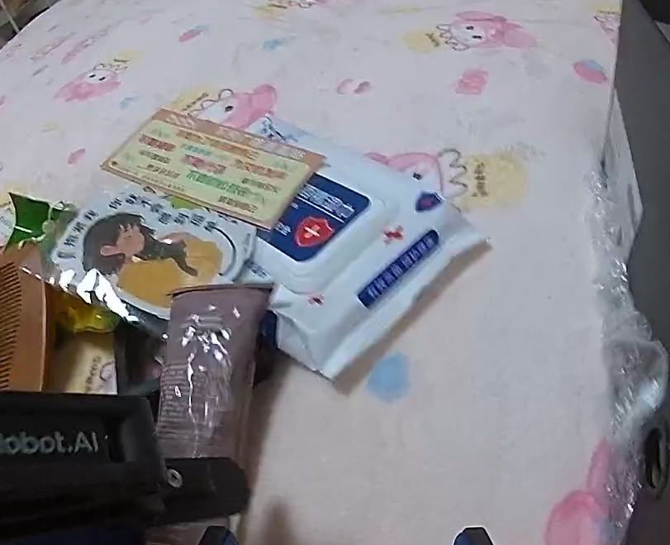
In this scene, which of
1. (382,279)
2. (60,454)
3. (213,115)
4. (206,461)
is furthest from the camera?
(213,115)

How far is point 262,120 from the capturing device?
32.7 centimetres

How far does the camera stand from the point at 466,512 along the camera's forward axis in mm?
149

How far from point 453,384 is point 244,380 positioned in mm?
76

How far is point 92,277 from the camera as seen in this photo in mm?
211

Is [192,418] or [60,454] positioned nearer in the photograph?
[60,454]

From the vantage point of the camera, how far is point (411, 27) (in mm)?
378

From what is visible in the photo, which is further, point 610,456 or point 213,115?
point 213,115

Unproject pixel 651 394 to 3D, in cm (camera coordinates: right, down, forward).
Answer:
(9.1, 3.0, 12.3)

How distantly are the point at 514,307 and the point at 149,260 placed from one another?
0.15 meters

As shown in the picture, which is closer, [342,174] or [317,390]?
[317,390]

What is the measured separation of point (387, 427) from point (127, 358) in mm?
120

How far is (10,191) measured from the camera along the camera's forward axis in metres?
0.35

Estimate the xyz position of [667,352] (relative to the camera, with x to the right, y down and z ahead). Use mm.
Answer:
(96, 17, 124)

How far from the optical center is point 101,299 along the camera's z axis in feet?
0.67

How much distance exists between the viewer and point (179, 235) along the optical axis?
0.732 feet

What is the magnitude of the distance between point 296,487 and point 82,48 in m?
0.64

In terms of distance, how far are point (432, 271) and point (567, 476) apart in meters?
0.09

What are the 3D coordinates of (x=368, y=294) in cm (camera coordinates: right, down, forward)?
(1.3, 0.8, 19.3)

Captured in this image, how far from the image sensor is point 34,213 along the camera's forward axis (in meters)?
0.26

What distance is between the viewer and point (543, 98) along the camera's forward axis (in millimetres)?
284

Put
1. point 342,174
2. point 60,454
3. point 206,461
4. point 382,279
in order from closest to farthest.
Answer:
point 60,454 → point 206,461 → point 382,279 → point 342,174

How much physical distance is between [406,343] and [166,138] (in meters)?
0.17
